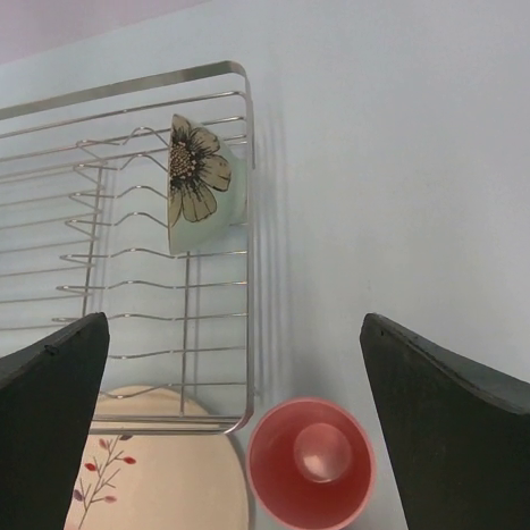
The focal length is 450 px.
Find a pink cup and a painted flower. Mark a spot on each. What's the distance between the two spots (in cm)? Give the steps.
Pink cup: pixel (311, 460), depth: about 35.4 cm
Painted flower: pixel (200, 170), depth: about 33.6 cm
Offset in the image plane: about 24.5 cm
Depth offset = 35.4 - 33.6 = 1.8 cm
Distance = sqrt(offset in the image plane^2 + depth offset^2) = sqrt(24.5^2 + 1.8^2) = 24.6 cm
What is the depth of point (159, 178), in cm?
49.6
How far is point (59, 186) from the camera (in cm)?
53.0
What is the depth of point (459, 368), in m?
0.094
